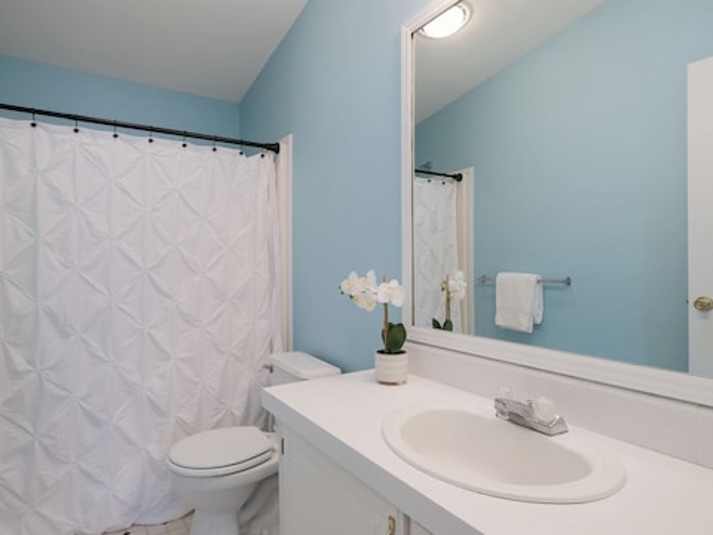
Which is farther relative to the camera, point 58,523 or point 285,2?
point 285,2

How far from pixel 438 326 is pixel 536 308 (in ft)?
1.12

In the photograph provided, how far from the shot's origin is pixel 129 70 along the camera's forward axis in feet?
8.16

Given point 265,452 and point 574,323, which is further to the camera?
point 265,452

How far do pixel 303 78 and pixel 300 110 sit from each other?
0.16 meters

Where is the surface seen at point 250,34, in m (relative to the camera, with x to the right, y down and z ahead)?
(-0.60, -1.31, 2.23)

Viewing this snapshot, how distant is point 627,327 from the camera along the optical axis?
33.8 inches

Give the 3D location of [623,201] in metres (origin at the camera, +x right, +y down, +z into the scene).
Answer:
(0.57, -0.14, 0.88)

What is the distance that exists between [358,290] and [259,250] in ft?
3.51

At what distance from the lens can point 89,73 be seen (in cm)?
249

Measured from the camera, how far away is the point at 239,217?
2.15 meters

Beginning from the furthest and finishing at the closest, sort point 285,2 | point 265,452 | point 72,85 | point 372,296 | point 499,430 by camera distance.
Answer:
point 72,85 > point 285,2 > point 265,452 > point 372,296 > point 499,430

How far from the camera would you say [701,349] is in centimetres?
76

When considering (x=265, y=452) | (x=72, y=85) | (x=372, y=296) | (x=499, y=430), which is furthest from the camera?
(x=72, y=85)

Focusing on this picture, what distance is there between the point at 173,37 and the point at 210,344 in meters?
1.72

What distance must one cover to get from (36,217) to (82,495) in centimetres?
125

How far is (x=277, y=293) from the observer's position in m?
2.24

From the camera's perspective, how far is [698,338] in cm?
76

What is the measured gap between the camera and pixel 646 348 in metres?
0.82

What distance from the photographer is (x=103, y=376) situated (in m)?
1.80

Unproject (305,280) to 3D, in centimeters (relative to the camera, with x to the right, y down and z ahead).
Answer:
(-27, 7, 209)

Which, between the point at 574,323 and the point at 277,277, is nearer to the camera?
the point at 574,323

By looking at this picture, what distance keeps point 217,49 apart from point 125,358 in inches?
71.5
